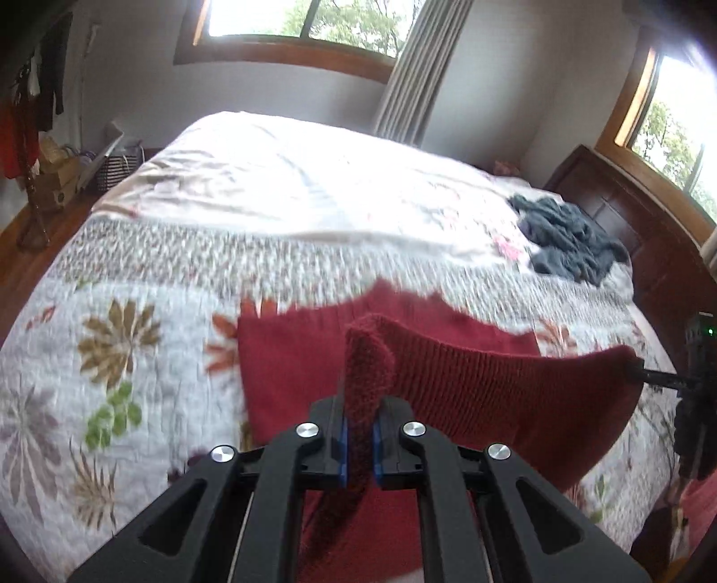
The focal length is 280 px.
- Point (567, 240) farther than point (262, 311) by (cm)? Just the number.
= 46.1
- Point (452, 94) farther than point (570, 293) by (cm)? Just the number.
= 63.7
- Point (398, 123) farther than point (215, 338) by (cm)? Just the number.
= 110.0
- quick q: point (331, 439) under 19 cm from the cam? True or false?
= true
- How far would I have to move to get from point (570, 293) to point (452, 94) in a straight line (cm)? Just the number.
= 143.7
